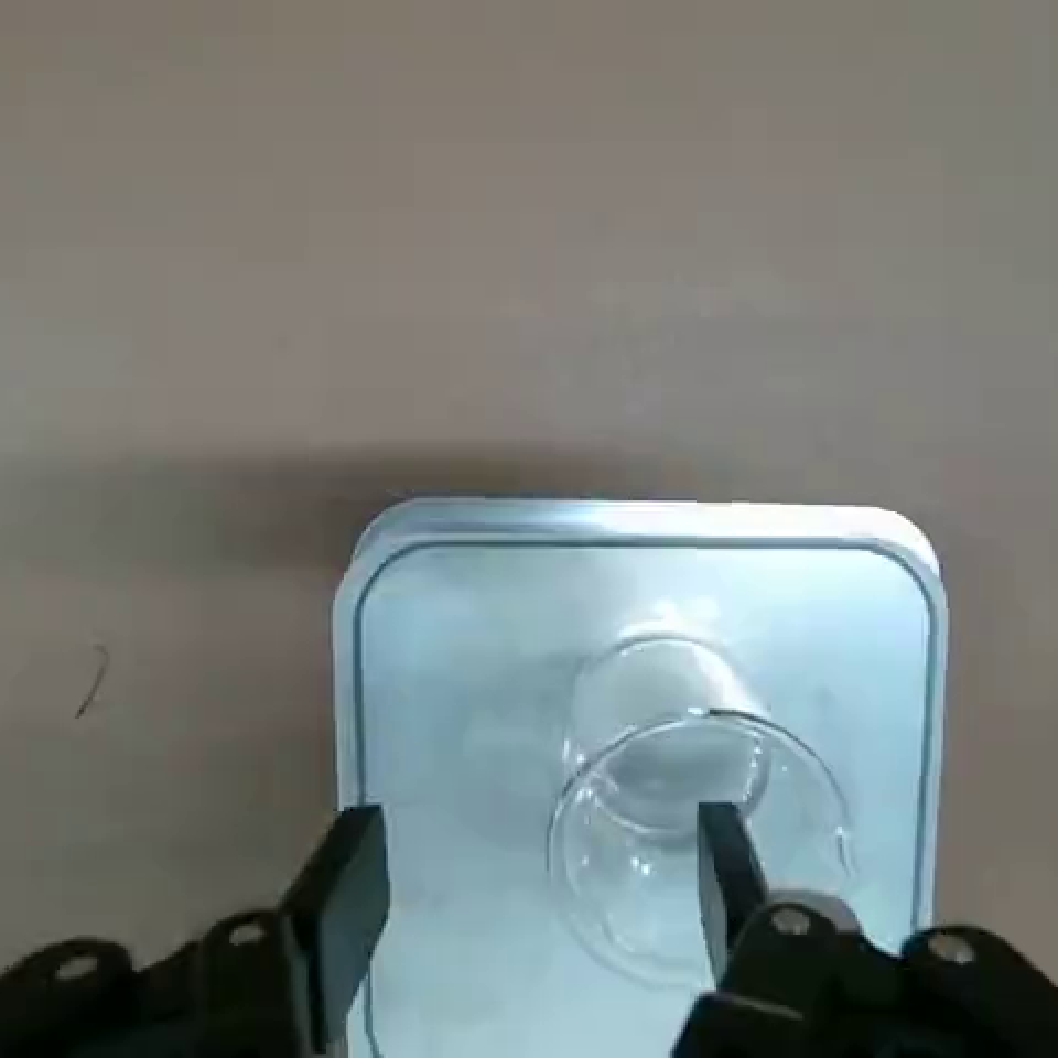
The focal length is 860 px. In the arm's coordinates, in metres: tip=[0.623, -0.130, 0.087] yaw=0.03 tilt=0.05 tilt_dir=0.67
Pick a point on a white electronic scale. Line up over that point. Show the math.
White electronic scale: pixel (457, 640)
Going straight down, the gripper lands at: (550, 747)
Gap right in the image ≈ -0.021 m
Gap up in the image ≈ 0.026 m
Image right, in the arm's axes = (cos(yaw), sin(yaw)) = (cos(0.03), sin(0.03)) = (1.000, 0.030)
Image up, in the arm's axes = (-sin(yaw), cos(yaw)) = (-0.030, 1.000)
Move = gap right · image right + gap up · image up = -0.021 · (1.000, 0.030) + 0.026 · (-0.030, 1.000) = (-0.022, 0.025) m
Target = tip + move = (0.623, -0.130) + (-0.022, 0.025) = (0.601, -0.105) m
Distance to move = √((-0.022)² + 0.025²) = 0.033 m
Lined up to begin with (within 0.02 m)? 0.033 ≥ 0.02, so no
